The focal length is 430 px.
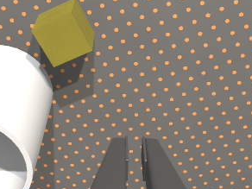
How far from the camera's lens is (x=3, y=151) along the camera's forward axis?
291mm

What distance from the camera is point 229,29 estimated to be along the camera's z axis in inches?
10.87

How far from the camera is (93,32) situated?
0.274 metres

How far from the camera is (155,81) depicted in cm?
29.6

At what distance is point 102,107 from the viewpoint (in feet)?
1.005

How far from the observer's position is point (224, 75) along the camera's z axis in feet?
0.964

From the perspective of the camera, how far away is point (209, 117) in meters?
0.312
